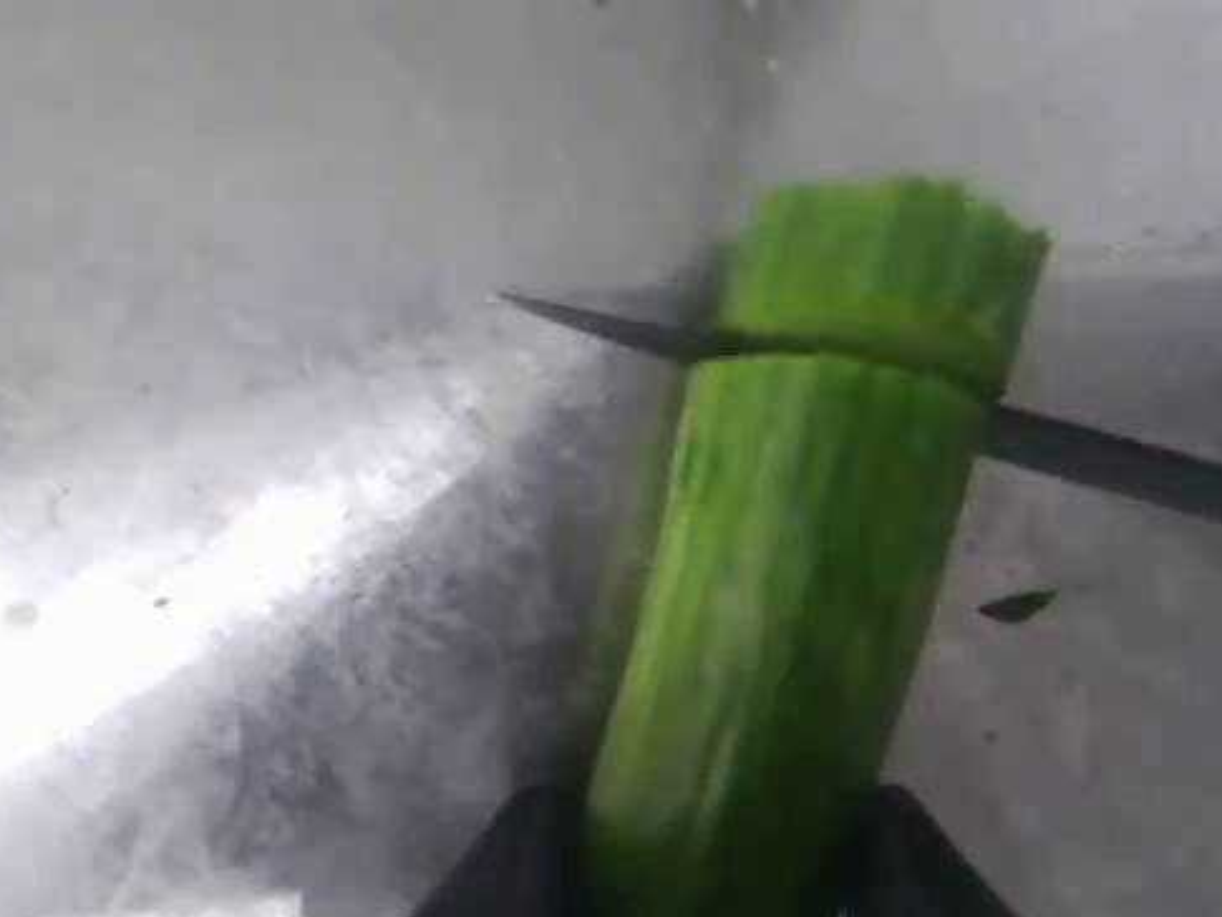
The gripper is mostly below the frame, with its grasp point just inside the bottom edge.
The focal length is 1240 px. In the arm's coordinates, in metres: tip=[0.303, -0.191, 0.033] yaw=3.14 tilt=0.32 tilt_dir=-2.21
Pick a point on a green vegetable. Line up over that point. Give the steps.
Green vegetable: at (774, 683)
Spot straight below the gripper: (710, 879)
Error right in the image ≈ 0.002 m
Error up in the image ≈ 0.023 m
Image right, in the arm's axes = (cos(yaw), sin(yaw)) = (cos(3.14), sin(3.14)) = (-1.000, 0.002)
Image up, in the arm's axes = (-sin(yaw), cos(yaw)) = (-0.002, -1.000)
Move = error right × image right + error up × image up = 0.002 × (-1.000, 0.002) + 0.023 × (-0.002, -1.000) = (-0.002, -0.023) m
New position = tip + move = (0.303, -0.191) + (-0.002, -0.023) = (0.301, -0.214) m
Length of the move = √((-0.002)² + (-0.023)²) = 0.023 m
Already lined up (within 0.02 m)? 0.023 ≥ 0.02, so no
